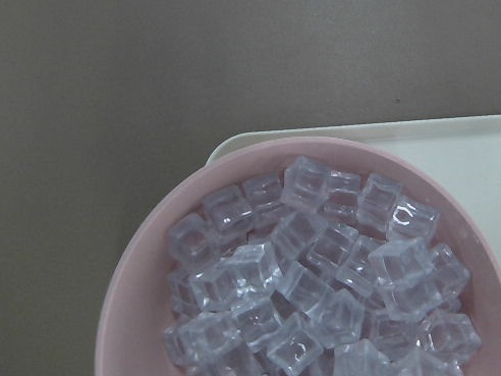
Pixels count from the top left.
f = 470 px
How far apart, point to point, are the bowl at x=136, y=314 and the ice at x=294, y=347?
Roughly 0.085 meters

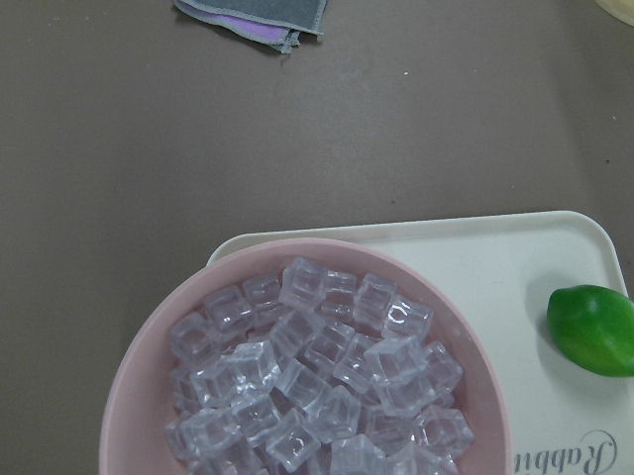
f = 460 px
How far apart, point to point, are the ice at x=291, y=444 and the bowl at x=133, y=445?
Roughly 0.083 meters

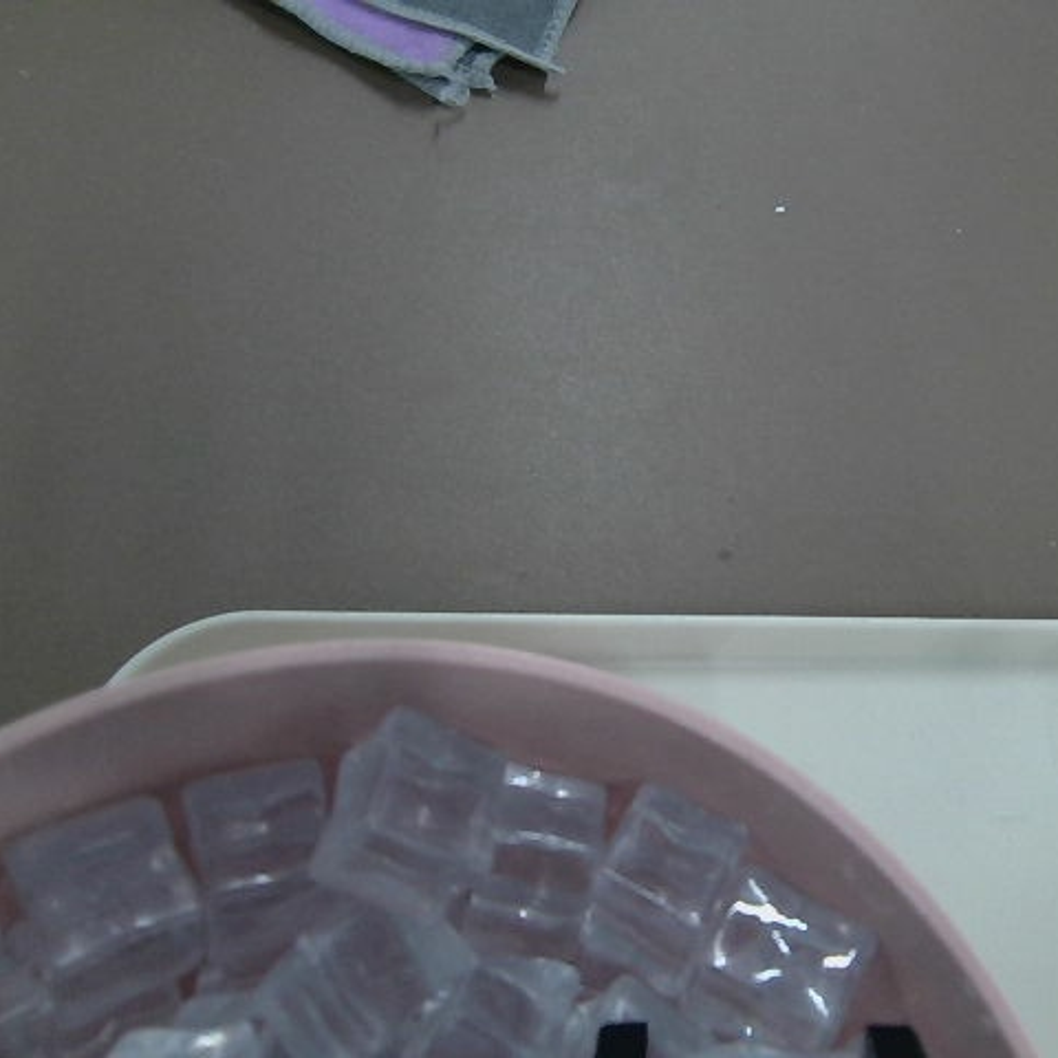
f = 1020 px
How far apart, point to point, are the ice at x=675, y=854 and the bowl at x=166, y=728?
Roughly 0.079 meters

